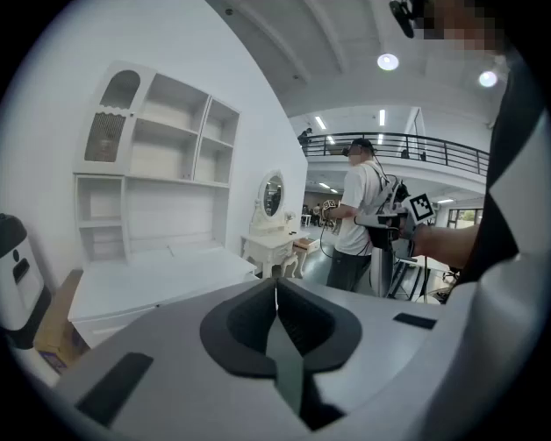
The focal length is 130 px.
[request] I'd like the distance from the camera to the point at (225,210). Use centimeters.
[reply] The camera is 104.0 centimeters from the point at (225,210).
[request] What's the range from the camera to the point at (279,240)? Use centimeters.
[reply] It's roughly 149.8 centimeters from the lens.
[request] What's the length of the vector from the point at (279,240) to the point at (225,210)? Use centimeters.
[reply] It's about 71.8 centimeters.
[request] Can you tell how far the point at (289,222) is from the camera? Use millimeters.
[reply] The depth is 2210 millimeters.
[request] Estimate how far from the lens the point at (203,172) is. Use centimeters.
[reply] The depth is 100.9 centimeters.
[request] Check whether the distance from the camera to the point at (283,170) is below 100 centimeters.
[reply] No.
